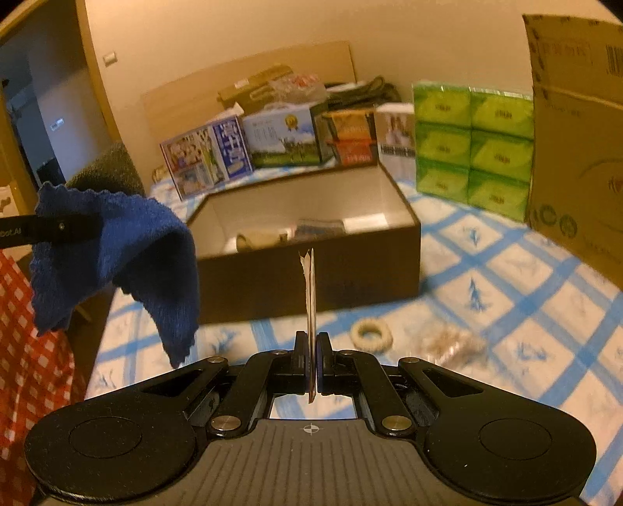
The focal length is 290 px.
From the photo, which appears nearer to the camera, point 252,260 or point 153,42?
point 252,260

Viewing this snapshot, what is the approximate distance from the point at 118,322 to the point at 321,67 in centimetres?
176.8

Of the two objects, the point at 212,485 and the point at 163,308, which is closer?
the point at 212,485

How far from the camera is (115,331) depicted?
0.44 metres

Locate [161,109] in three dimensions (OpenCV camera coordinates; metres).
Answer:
(-0.852, -0.906, 1.320)

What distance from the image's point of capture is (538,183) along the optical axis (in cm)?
38.0

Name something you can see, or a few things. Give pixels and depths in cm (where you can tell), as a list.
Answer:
- bag (448, 345): 28.0 cm
- ring (370, 333)
- open brown cardboard box (363, 269): 34.5 cm
- thin flat packet (310, 288)
- big carton (576, 136)

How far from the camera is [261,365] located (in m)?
0.09

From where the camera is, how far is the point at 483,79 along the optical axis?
2.632ft

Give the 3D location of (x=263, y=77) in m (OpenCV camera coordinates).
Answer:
(-0.255, -1.025, 1.300)

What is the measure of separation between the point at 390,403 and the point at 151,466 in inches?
2.19

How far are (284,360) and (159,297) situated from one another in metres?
0.16

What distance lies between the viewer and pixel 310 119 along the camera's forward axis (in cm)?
79.2

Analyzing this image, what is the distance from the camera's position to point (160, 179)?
1320 millimetres

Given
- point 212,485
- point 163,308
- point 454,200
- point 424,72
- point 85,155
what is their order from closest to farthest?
point 212,485 → point 163,308 → point 454,200 → point 424,72 → point 85,155

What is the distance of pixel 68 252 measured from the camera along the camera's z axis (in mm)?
150

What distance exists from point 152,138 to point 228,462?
1.85m

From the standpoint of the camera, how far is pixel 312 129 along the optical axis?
0.81 meters
